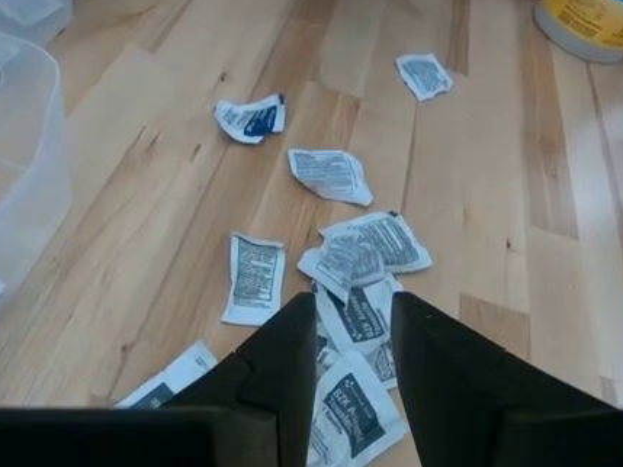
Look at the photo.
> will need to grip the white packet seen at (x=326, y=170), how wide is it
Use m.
Around 0.046 metres.
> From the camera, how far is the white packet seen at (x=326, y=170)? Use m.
Around 0.306 metres.
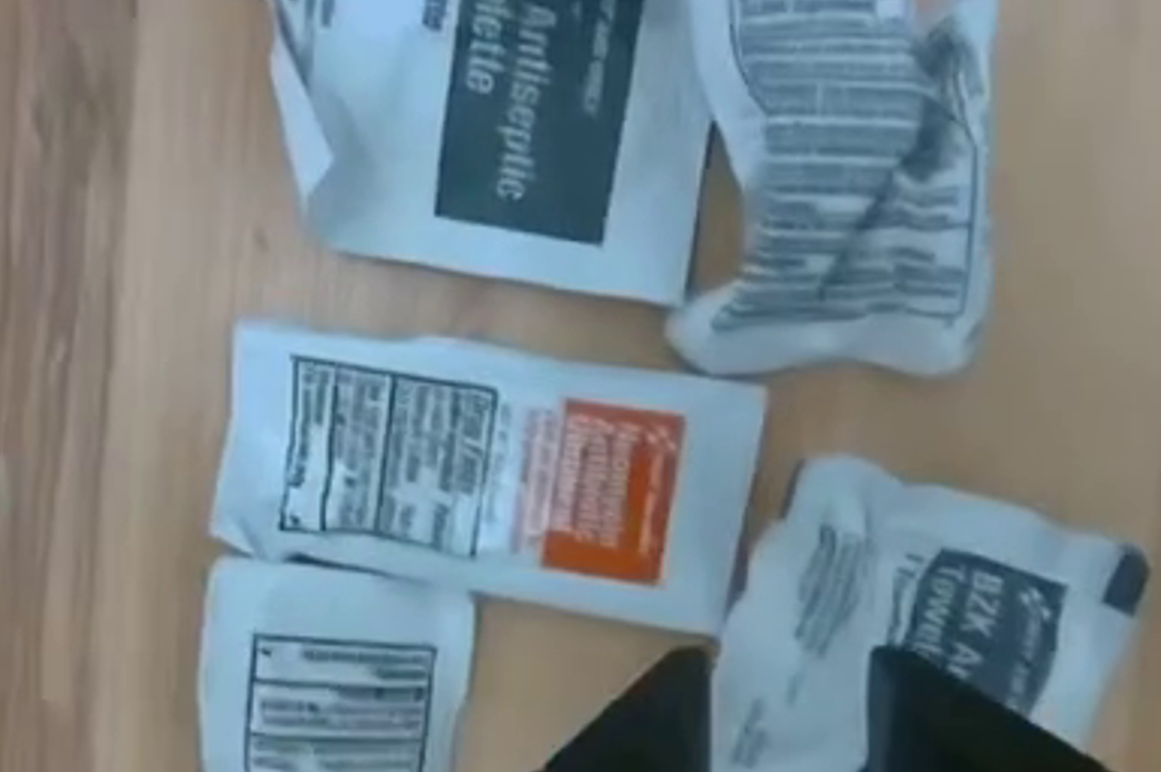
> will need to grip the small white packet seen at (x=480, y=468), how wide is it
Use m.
Around 0.028 metres.
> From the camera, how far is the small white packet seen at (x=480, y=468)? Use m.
Around 0.116 metres.
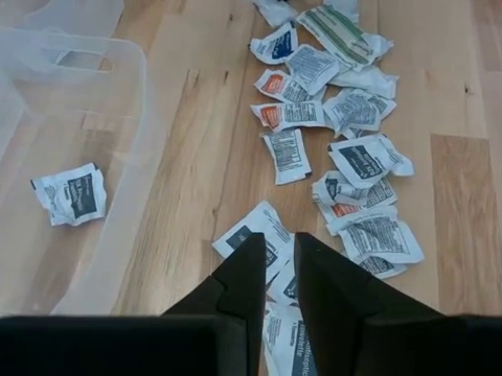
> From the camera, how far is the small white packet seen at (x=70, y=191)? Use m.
Around 0.268 metres.
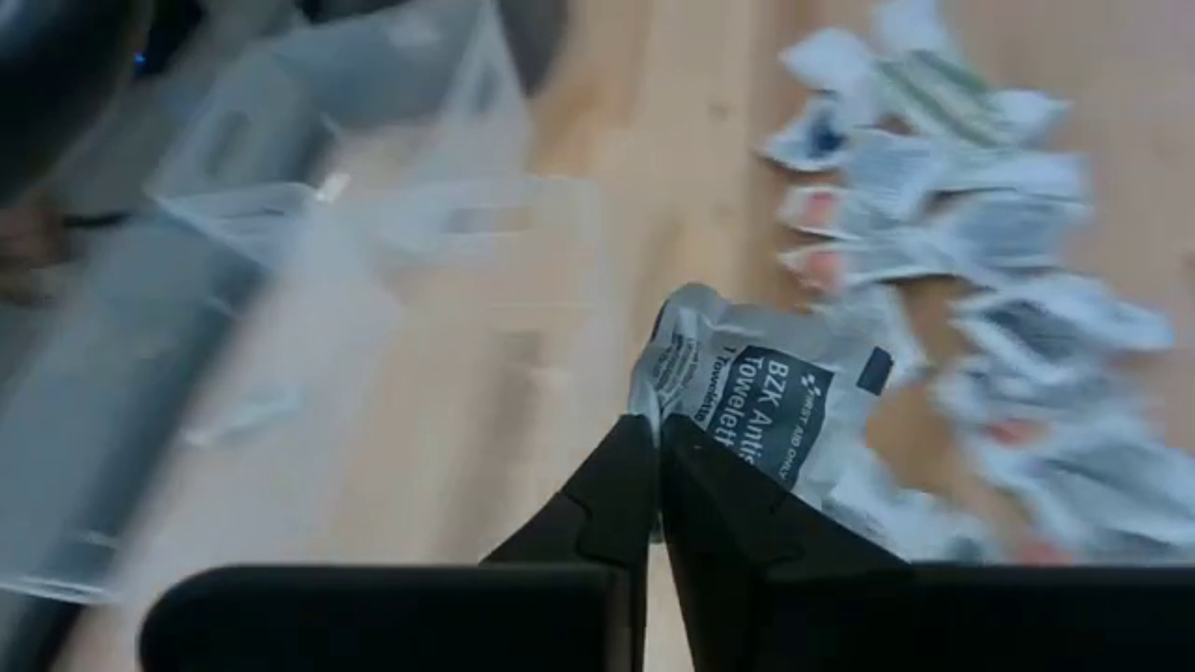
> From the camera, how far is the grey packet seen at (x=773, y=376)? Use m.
Around 0.109 metres.
